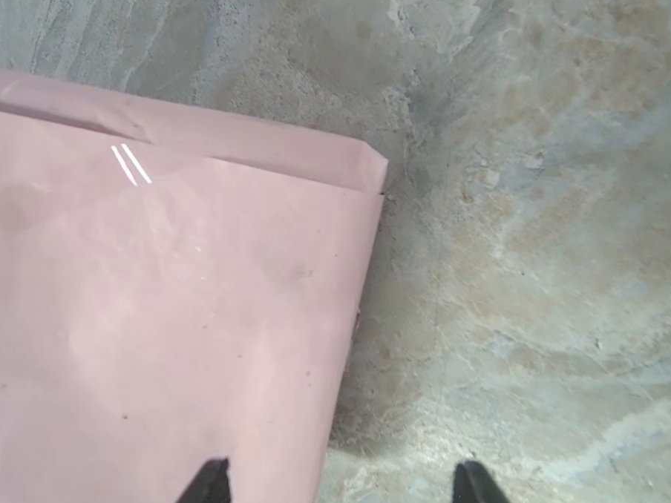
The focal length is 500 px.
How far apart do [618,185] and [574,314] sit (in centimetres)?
4.5

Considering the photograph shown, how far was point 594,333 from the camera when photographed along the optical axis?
175 mm

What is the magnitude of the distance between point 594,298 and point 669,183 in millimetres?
43

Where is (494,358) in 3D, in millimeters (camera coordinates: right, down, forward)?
(61, 38, 195)

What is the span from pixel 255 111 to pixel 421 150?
0.097 meters

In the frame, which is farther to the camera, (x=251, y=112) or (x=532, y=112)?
(x=251, y=112)

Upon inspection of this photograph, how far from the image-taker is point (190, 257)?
0.506 feet

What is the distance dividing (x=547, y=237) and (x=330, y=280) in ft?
0.268

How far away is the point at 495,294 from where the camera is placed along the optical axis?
0.193 m

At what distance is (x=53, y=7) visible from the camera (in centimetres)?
36.1

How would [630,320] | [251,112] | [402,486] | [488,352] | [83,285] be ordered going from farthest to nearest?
[251,112] > [402,486] > [488,352] > [630,320] > [83,285]

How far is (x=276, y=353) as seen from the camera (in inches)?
6.62

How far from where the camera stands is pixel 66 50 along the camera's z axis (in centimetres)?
35.5

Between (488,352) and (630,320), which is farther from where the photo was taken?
(488,352)

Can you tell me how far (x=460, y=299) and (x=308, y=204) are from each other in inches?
3.14

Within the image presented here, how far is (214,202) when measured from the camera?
0.151 m

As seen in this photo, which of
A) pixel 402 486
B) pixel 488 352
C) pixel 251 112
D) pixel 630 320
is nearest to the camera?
pixel 630 320

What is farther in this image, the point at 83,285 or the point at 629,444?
the point at 629,444

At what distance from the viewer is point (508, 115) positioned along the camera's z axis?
7.32 inches

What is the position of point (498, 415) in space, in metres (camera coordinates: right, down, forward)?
(0.062, 0.058, 0.196)

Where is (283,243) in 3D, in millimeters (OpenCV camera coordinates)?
(-16, -3, 158)

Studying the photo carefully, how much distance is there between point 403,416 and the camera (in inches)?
8.59

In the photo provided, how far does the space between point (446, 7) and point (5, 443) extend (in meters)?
0.207
